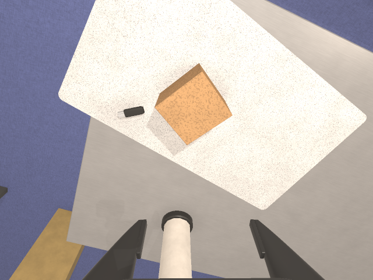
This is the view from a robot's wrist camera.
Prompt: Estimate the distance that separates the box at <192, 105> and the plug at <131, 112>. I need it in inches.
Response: 6 in

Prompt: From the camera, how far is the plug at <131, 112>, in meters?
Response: 0.47 m

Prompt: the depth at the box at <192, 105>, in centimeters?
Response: 38 cm

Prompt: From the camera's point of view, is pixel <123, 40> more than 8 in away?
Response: Yes

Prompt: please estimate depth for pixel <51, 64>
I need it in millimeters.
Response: 1071 mm

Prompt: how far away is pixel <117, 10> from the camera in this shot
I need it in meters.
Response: 0.39 m

